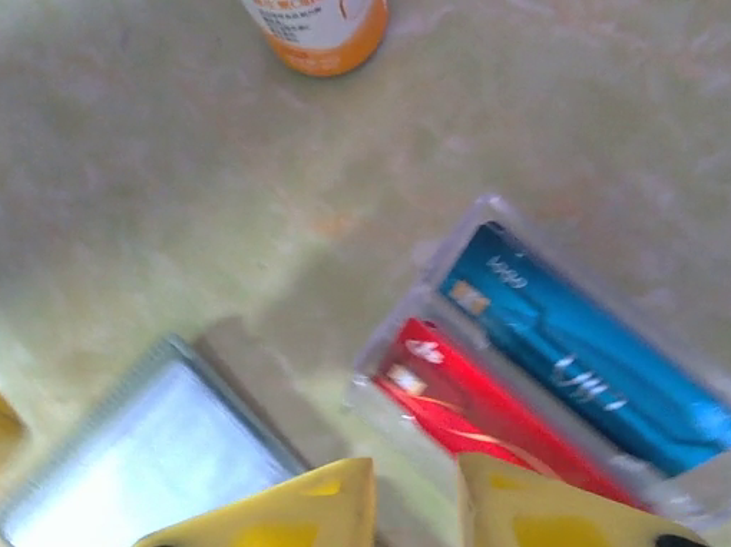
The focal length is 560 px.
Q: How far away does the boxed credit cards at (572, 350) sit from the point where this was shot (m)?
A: 0.153
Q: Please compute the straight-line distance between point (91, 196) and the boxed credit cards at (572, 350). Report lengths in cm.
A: 20.8
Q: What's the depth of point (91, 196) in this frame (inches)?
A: 9.8
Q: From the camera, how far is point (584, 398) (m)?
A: 0.155
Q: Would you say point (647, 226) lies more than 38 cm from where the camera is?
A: No
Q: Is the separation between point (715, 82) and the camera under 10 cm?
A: No
